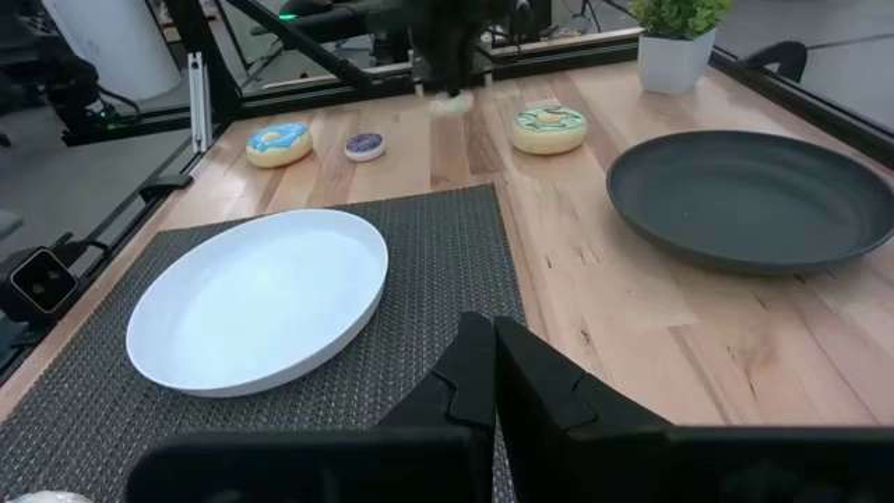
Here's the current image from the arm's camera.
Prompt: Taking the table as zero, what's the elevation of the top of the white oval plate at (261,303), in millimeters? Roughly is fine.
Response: approximately 27 mm

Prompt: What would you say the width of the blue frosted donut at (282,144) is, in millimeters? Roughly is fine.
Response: approximately 78 mm

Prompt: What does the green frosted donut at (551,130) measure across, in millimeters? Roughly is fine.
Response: approximately 76 mm

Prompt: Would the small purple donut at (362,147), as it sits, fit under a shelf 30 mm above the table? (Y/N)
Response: Y

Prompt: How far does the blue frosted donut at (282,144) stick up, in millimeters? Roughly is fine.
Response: approximately 31 mm

